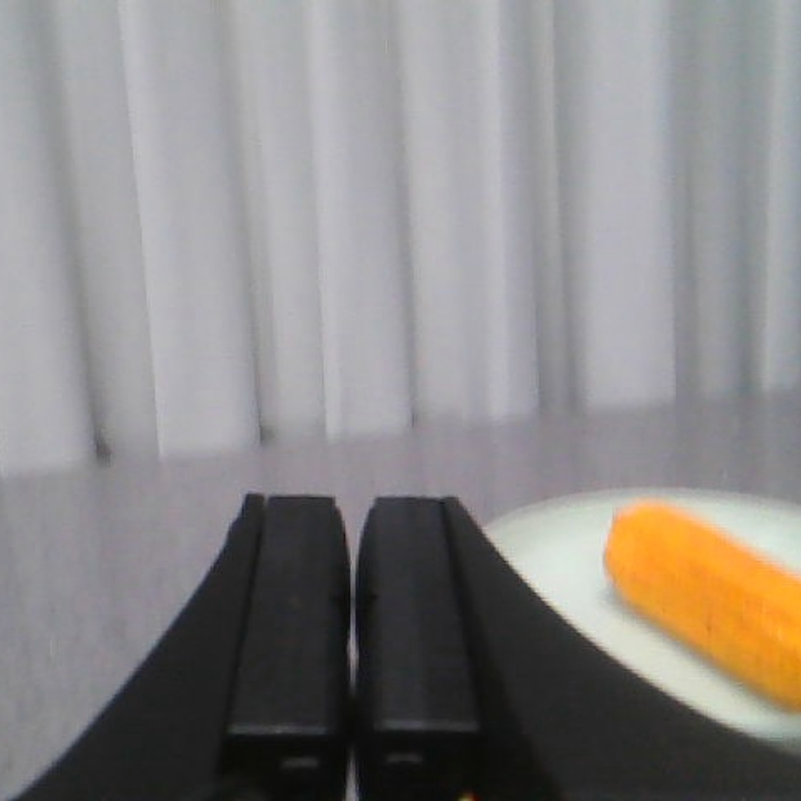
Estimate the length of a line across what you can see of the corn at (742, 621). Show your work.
True size ≈ 4.6 cm
Endpoints: (717, 665), (775, 566)
Apparent size = √((775 − 717)² + (665 − 566)²) = 115 px
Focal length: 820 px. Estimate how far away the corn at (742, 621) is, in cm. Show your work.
Distance from the camera = focal length × true size ÷ apparent size = 820 × 4.6 ÷ 115 = 32.8 cm
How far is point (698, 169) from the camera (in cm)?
73.6
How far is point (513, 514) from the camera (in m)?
0.513
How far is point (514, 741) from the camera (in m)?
0.067
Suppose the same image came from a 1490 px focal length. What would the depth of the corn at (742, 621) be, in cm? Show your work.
Distance from the camera = focal length × true size ÷ apparent size = 1490 × 4.6 ÷ 115 = 59.6 cm
